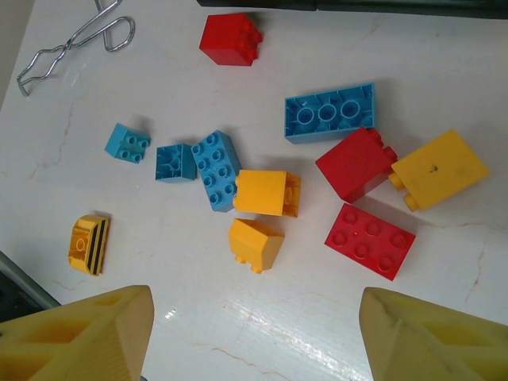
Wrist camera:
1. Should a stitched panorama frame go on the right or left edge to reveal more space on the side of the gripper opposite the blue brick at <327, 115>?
left
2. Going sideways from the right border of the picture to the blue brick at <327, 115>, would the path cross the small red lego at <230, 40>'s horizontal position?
no
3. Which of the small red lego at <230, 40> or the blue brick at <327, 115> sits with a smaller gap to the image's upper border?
the small red lego
